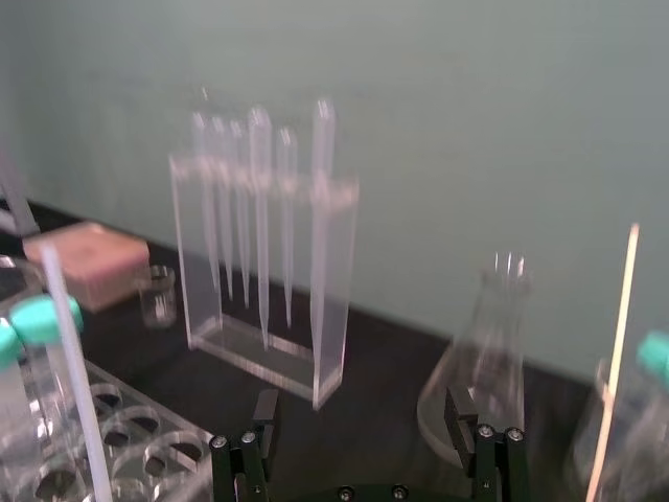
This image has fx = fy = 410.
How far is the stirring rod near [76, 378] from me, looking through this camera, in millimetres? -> 192 millimetres
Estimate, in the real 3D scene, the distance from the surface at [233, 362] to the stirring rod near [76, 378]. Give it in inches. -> 8.4 inches
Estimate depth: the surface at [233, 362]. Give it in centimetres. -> 39.8 centimetres
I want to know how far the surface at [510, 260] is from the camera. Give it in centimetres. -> 29.5 centimetres
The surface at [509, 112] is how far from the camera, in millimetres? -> 577 millimetres
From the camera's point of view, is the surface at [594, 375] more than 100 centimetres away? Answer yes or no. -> No
